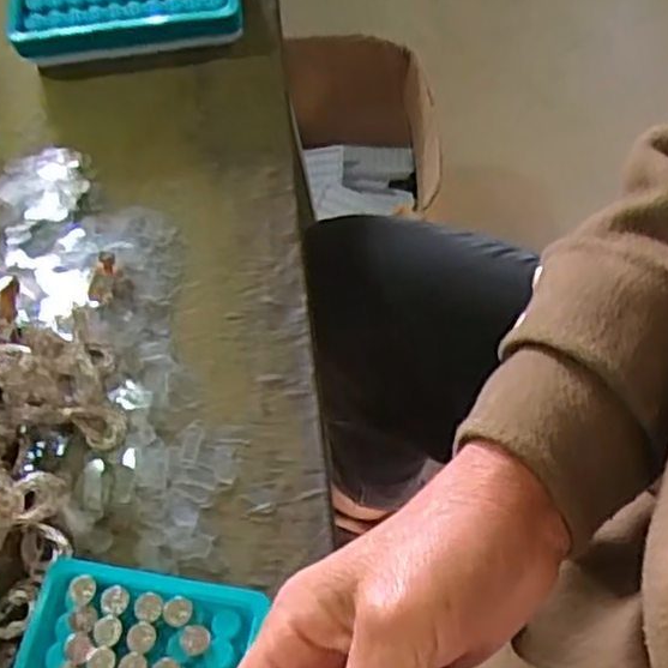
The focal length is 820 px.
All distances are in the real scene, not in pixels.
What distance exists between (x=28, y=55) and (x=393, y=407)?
29.4cm

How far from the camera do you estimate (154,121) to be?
18.44 inches

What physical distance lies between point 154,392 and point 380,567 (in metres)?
0.18

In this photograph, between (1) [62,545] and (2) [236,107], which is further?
(2) [236,107]

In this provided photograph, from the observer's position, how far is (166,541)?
14.41 inches

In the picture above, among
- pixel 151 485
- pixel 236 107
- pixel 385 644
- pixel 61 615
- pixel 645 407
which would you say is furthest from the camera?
pixel 236 107

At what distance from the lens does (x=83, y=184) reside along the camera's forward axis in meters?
0.45

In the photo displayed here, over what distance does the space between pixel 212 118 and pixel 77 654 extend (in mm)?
283

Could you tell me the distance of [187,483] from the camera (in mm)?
376

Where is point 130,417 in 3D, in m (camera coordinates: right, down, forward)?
(-0.094, 0.039, 0.389)

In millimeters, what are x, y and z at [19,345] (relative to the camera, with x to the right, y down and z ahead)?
(-146, 6, 397)

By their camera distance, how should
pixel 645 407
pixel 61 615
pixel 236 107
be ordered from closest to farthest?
pixel 645 407 → pixel 61 615 → pixel 236 107

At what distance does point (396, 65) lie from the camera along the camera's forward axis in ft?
3.38

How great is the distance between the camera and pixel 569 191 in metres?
1.41

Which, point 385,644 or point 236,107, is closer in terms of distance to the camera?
point 385,644

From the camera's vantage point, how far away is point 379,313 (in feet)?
1.56

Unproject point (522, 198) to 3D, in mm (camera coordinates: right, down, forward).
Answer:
(324, -232, 1377)

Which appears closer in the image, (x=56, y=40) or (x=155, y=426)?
(x=155, y=426)

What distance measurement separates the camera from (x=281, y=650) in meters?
0.26

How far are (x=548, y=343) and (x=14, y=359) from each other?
0.801 feet

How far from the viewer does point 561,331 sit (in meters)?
0.29

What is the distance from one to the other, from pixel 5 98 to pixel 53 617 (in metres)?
0.30

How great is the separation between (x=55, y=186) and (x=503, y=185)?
101.9 centimetres
